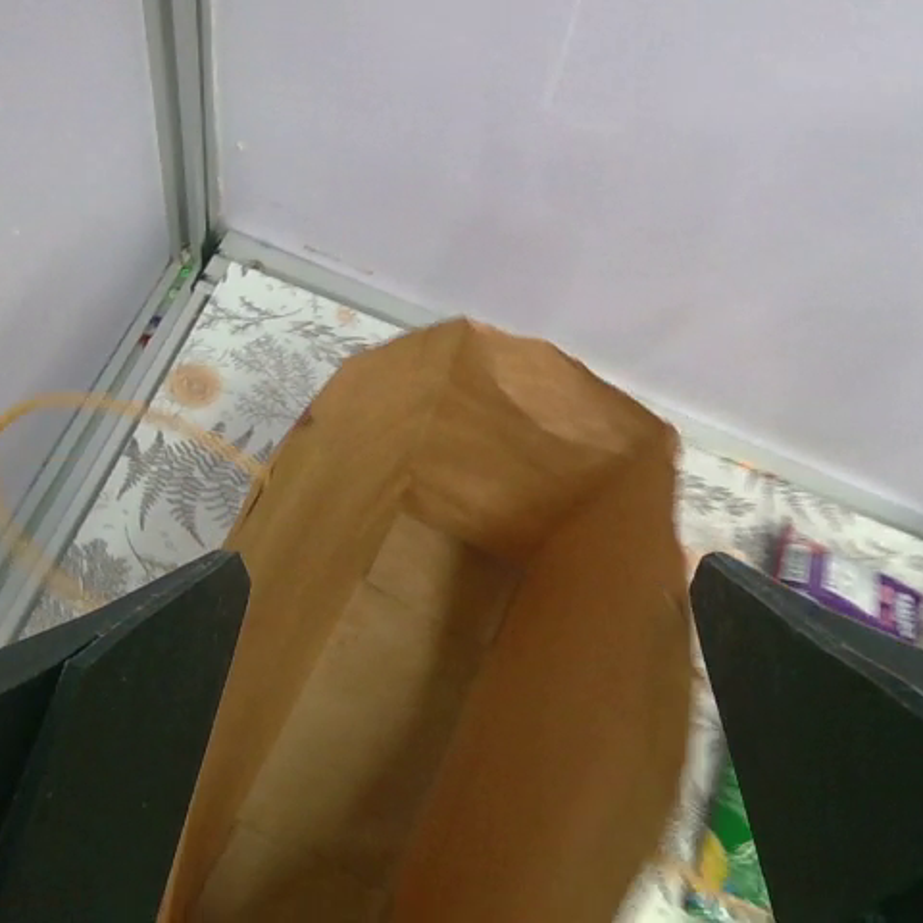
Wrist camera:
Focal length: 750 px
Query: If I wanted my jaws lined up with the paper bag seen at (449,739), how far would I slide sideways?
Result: Left: 0.021 meters.
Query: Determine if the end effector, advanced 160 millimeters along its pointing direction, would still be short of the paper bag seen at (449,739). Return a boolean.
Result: False
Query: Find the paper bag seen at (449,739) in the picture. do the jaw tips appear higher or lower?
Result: Higher.
